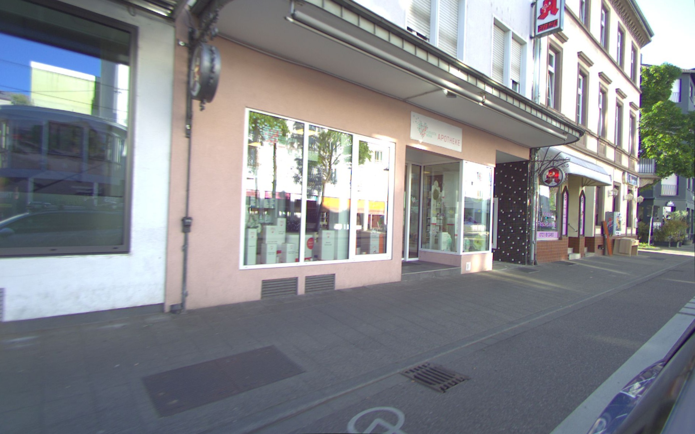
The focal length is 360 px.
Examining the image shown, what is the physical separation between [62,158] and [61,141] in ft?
0.65

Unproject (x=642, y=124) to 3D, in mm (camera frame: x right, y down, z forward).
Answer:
(16838, -4760, 20180)

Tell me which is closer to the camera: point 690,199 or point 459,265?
point 459,265

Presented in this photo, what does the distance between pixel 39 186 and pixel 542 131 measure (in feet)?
34.2

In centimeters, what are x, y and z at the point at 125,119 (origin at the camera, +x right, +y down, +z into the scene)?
(-259, -107, 428)

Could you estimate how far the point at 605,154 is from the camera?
15.6 meters

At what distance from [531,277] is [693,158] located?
22342 millimetres

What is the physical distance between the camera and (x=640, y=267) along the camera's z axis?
1193 centimetres

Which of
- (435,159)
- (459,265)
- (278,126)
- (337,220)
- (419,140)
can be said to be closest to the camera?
(278,126)

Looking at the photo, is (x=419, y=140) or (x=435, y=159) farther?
(x=435, y=159)

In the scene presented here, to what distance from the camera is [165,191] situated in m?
4.49

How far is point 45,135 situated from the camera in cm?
399

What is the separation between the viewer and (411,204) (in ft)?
31.0

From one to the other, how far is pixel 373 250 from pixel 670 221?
3405 cm

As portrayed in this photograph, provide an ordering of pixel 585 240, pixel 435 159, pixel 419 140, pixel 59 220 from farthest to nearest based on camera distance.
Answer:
1. pixel 585 240
2. pixel 435 159
3. pixel 419 140
4. pixel 59 220

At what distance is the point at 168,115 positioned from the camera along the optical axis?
4.51m

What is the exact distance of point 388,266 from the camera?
6979 mm

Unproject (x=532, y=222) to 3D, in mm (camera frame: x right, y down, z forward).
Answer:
(5956, 284, 11285)

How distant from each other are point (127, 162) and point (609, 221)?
18937 mm

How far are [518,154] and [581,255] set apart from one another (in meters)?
5.91

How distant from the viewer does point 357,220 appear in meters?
7.04

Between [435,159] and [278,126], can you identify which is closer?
[278,126]

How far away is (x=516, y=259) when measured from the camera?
1132 centimetres
